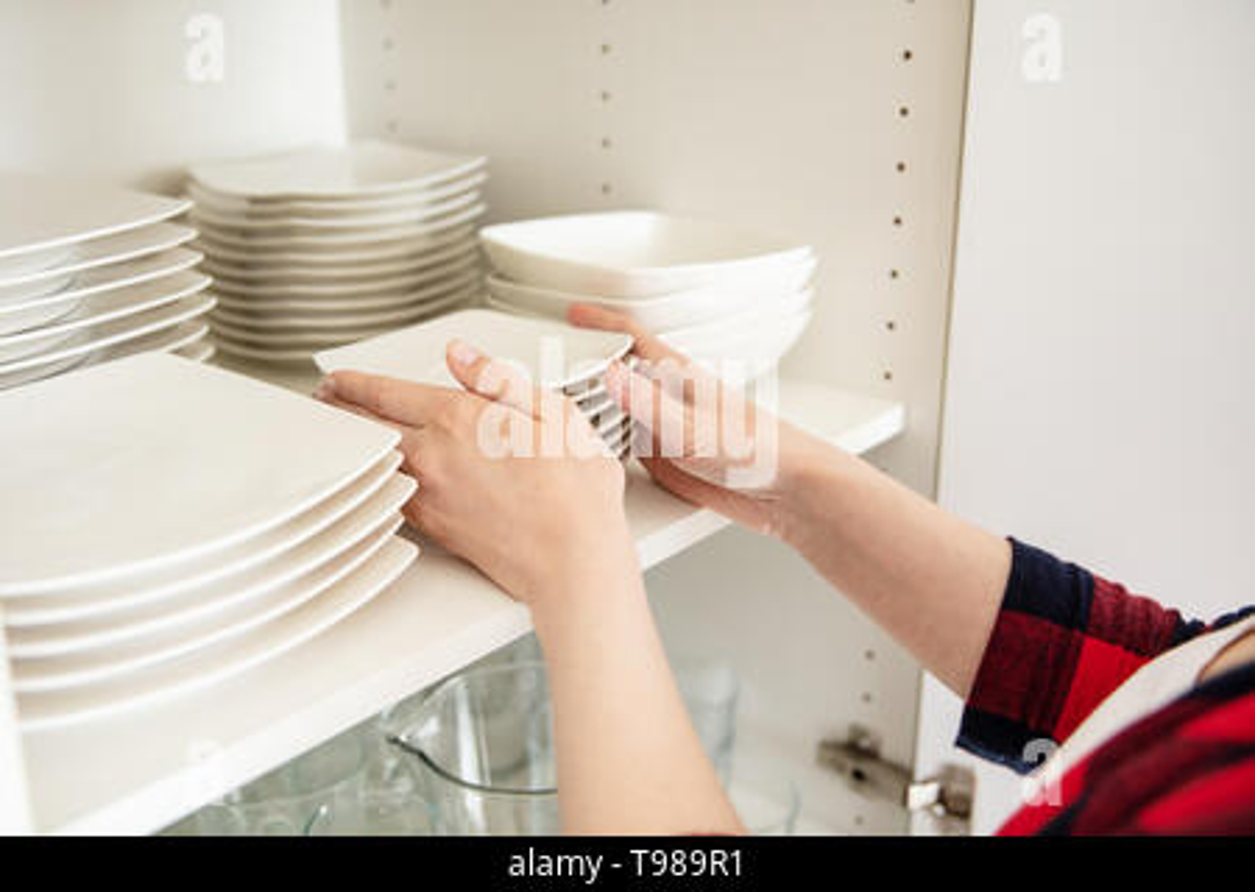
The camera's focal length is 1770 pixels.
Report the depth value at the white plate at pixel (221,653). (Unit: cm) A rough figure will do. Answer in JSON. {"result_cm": 86}
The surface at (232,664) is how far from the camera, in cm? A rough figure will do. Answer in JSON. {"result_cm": 85}
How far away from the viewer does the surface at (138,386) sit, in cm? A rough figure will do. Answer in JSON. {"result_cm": 101}
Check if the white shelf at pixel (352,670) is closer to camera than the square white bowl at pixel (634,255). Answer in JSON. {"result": true}
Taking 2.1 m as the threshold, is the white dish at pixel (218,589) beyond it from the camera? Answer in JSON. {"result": false}
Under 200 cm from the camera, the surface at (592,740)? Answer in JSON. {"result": true}
